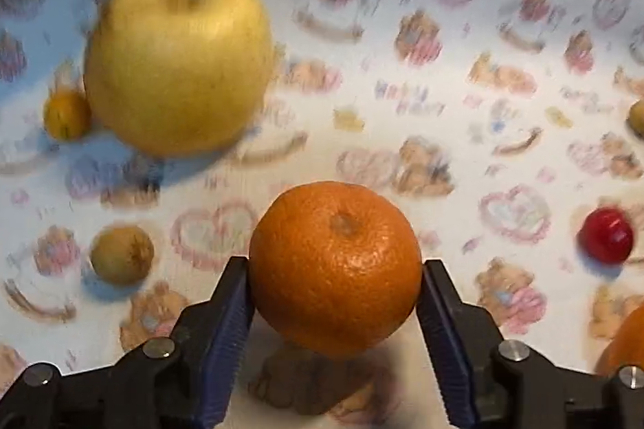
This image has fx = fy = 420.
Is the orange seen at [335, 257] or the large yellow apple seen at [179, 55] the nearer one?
The orange is nearer.
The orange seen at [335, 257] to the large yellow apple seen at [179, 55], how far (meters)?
Looks like 0.097 m.
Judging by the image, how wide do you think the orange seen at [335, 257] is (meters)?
Best guess: 0.046 m.
